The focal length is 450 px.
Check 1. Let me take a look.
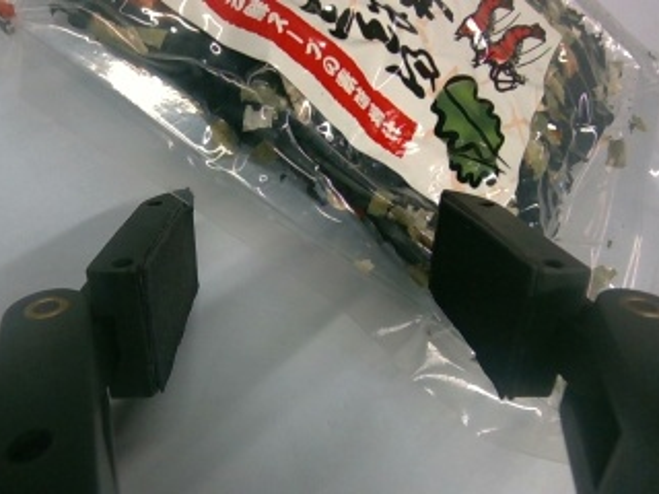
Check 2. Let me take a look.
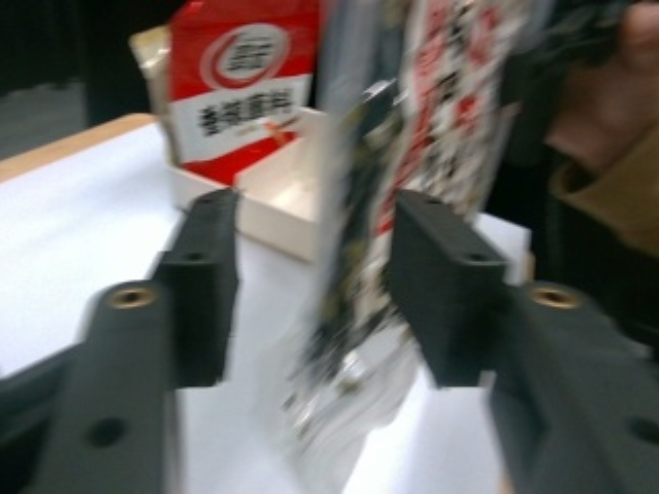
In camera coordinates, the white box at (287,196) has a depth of 502 mm.
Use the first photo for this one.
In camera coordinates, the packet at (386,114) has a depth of 117 mm.
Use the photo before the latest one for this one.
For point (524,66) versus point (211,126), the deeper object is point (524,66).
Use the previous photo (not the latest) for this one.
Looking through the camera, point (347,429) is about 107 mm away.
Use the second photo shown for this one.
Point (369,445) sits 281 mm from the camera.
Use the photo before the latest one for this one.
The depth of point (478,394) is 121 mm.
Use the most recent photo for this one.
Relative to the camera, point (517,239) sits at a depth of 529 mm.
